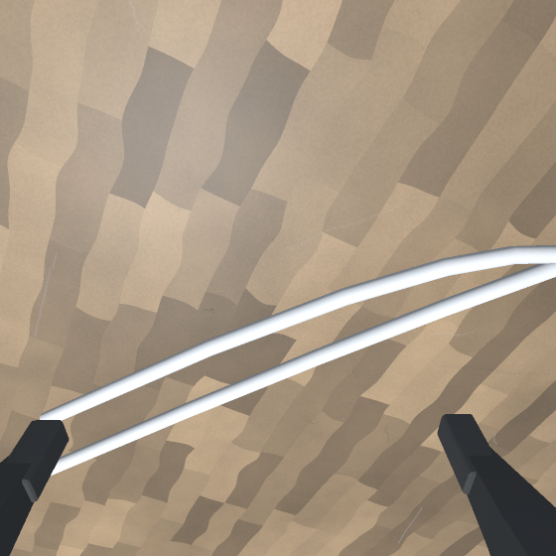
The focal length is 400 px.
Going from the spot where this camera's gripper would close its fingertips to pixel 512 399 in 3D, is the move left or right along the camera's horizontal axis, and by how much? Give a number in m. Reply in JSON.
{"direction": "right", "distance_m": 0.112}

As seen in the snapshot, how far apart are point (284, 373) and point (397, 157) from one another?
91 millimetres

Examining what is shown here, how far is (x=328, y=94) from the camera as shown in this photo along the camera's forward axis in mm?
117

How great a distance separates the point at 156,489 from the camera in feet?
0.68

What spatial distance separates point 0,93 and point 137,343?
9.4 centimetres

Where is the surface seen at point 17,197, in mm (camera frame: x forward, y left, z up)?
(131, 84, 26)

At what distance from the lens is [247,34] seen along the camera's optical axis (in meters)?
0.11

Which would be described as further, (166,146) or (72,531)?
(72,531)

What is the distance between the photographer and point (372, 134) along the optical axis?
0.402 feet

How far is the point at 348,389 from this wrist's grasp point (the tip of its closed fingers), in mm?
68

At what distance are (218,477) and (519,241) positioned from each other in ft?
0.57

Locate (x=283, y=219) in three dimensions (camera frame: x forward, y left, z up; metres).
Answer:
(0.136, -0.002, 0.020)

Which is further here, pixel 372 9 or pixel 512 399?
pixel 512 399

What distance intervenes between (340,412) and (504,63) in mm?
144

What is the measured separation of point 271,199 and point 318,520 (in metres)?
0.19

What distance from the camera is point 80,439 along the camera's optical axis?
0.616 ft

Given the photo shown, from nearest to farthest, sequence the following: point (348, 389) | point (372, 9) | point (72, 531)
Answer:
point (372, 9) → point (348, 389) → point (72, 531)

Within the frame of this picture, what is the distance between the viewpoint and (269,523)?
8.82 inches

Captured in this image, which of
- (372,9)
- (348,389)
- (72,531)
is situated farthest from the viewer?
(72,531)

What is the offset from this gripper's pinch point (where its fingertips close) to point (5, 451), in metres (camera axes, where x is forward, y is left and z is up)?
(0.072, 0.122, -0.038)

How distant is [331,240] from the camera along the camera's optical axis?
0.459ft

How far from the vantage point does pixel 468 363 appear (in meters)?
0.17

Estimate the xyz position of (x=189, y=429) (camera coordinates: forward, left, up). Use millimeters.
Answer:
(186, 41, -70)

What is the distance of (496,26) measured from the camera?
0.11 metres

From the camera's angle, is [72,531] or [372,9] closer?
[372,9]

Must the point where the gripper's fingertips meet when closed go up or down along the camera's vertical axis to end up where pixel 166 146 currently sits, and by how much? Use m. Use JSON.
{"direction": "up", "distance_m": 0.084}
